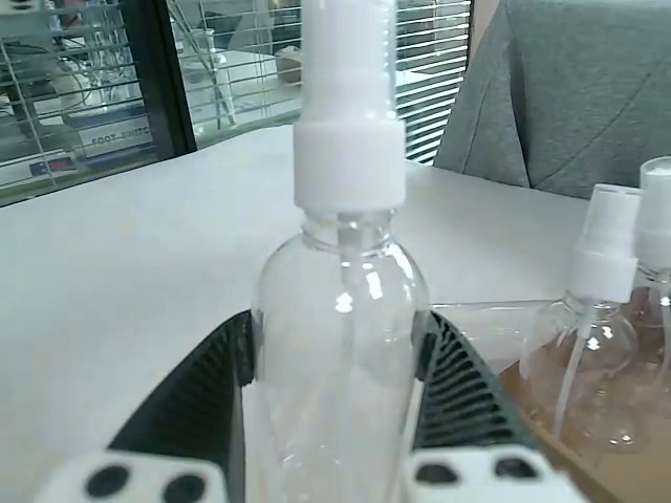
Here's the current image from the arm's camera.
The depth gap between the spot at pixel (513,113) and the farther spot at pixel (160,59) is 9.3 inches.
The depth gap between the spot at pixel (26,328) and the farther spot at pixel (156,111) is 16.3 inches.
The depth gap between the spot at pixel (331,51) and the farther spot at pixel (67,248) is 14.6 inches.
